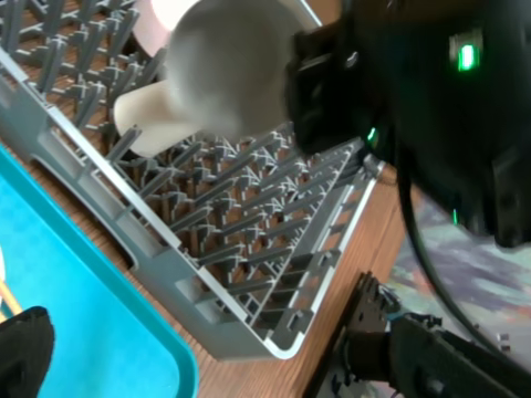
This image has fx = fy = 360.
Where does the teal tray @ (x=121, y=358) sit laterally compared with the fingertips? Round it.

10 cm to the left

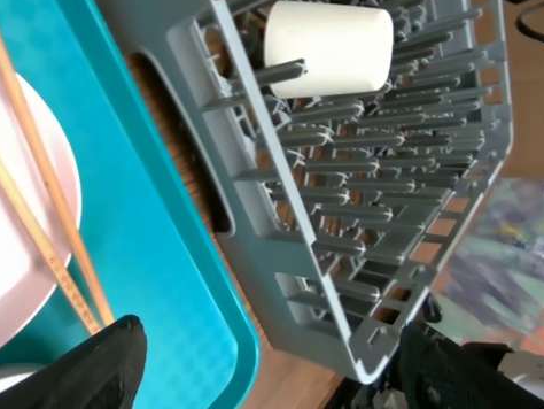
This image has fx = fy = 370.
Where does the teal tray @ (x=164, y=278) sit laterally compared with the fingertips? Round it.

8 cm to the left

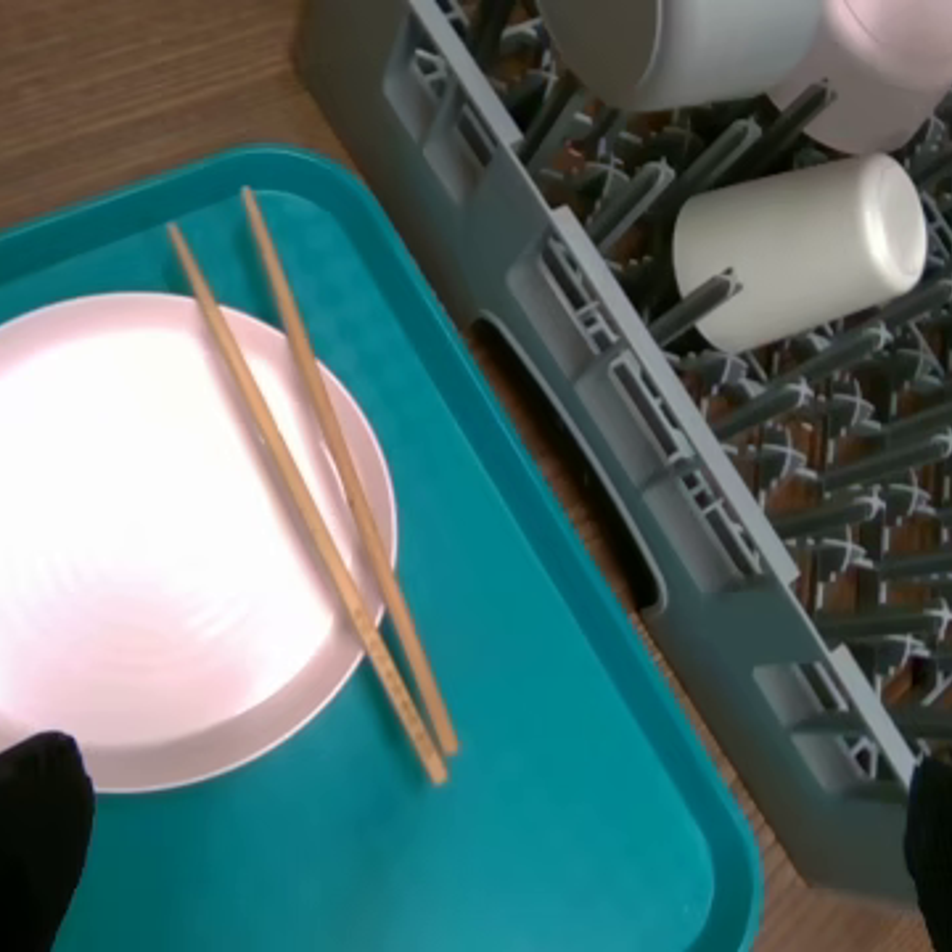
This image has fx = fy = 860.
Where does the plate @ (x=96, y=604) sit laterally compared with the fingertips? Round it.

15 cm to the left

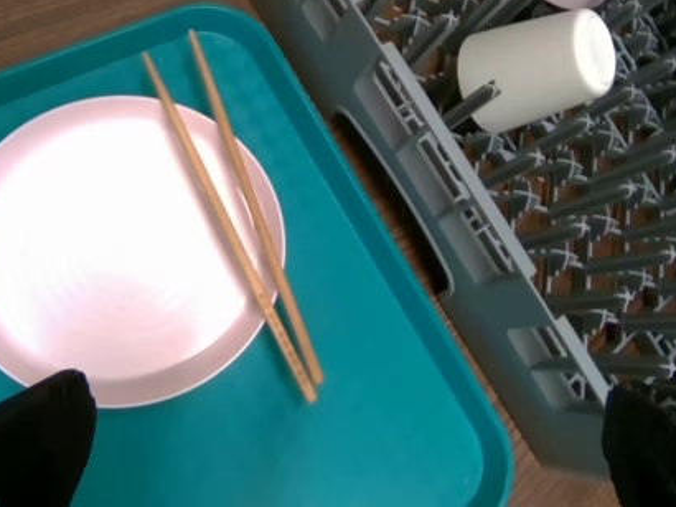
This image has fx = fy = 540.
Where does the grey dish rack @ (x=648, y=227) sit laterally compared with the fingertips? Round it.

24 cm to the right

